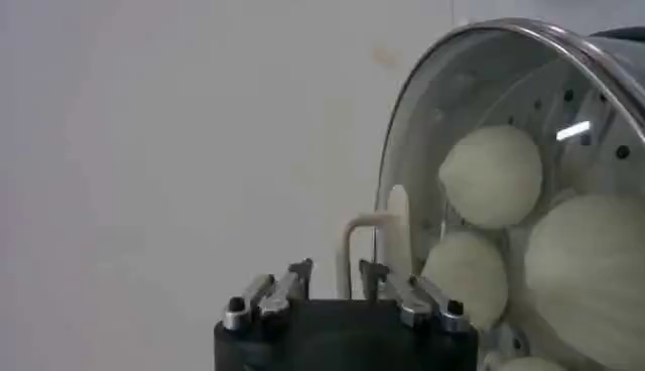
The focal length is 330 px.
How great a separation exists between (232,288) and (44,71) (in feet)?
1.37

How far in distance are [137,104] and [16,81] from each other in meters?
0.17

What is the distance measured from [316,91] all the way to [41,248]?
44.7cm

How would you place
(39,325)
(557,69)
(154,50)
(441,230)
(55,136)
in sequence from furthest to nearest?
(154,50)
(55,136)
(39,325)
(441,230)
(557,69)

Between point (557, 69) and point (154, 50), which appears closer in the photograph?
point (557, 69)

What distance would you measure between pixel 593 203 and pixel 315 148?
0.40 meters

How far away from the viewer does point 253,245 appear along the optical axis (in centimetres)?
47.9

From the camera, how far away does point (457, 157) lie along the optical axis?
0.761 feet

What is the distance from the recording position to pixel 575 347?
0.14 m

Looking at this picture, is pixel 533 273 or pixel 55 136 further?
pixel 55 136

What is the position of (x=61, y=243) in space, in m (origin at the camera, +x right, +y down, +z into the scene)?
(-0.347, 0.077, 0.443)

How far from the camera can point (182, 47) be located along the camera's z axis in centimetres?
52.1

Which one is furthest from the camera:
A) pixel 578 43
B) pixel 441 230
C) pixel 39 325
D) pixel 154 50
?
pixel 154 50

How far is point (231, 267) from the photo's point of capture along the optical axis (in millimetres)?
469

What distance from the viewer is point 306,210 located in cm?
50.2

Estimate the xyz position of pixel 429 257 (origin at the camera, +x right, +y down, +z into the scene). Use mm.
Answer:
(90, 59, 273)

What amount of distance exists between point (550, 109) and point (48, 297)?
22.80 inches

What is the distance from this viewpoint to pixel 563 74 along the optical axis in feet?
0.64

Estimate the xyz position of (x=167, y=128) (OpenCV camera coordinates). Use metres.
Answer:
(-0.227, -0.085, 0.493)

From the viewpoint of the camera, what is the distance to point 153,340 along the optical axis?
0.44 metres

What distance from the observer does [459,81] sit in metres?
0.23

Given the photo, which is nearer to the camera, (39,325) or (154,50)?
(39,325)

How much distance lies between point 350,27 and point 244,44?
0.605 feet
